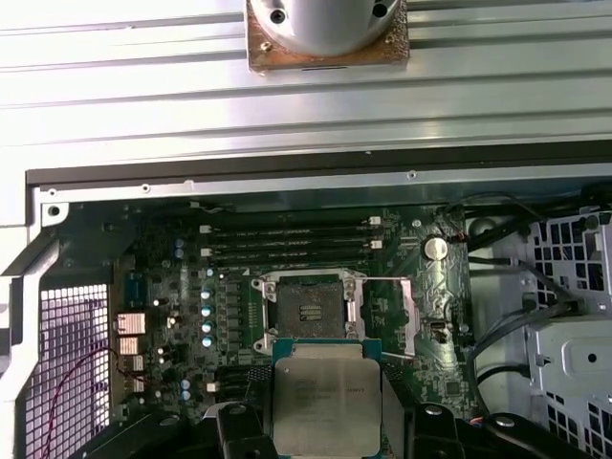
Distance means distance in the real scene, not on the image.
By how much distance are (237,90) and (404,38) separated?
16.9 centimetres

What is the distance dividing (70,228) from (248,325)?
0.550 ft

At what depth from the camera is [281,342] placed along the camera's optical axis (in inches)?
6.28

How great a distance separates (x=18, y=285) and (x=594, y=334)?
1.179ft

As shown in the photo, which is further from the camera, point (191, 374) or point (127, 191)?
point (191, 374)

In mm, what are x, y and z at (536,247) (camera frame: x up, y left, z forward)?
(-12, -209, 337)

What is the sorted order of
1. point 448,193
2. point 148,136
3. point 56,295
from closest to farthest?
point 56,295 → point 448,193 → point 148,136

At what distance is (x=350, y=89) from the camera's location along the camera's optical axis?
36.9 centimetres

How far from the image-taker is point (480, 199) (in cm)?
33.5

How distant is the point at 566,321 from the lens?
25.3 centimetres

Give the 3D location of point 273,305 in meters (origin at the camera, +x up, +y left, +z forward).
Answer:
(-0.064, 0.027, 0.336)

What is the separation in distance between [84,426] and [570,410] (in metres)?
0.372

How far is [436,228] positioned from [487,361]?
0.131 metres

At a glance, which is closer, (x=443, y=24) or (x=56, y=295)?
(x=56, y=295)

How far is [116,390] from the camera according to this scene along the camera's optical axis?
12.07 inches

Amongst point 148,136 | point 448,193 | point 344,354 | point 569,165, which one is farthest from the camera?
point 148,136

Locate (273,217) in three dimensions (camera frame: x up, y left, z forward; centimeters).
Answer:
(1.4, 2.7, 34.2)

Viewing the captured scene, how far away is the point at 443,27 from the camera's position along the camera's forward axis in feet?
1.219

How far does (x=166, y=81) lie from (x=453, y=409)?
0.406 m

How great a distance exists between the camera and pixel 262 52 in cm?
36.4

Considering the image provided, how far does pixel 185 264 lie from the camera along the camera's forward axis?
1.121 ft

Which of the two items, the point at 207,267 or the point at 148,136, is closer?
the point at 207,267

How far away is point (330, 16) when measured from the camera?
0.318 m
